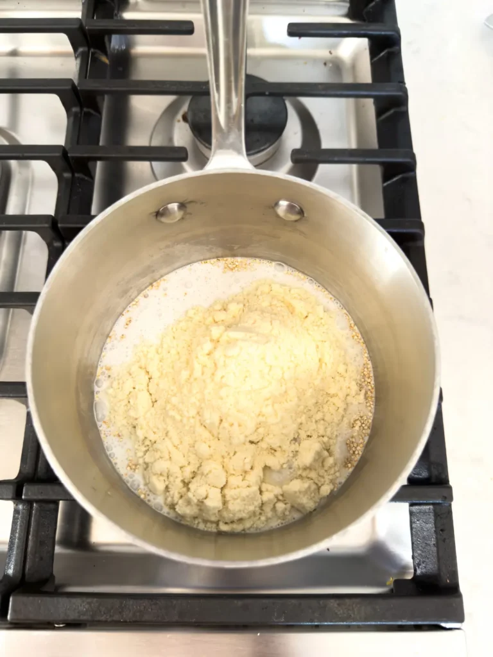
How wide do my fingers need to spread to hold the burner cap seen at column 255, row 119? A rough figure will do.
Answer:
6 centimeters.
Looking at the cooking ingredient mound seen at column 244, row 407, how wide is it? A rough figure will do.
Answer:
15 centimeters.
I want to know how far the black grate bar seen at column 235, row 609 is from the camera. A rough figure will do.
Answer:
34 centimeters.
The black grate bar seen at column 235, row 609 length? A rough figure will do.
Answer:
22 centimeters.
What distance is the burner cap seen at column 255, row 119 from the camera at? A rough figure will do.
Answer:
42 centimeters.
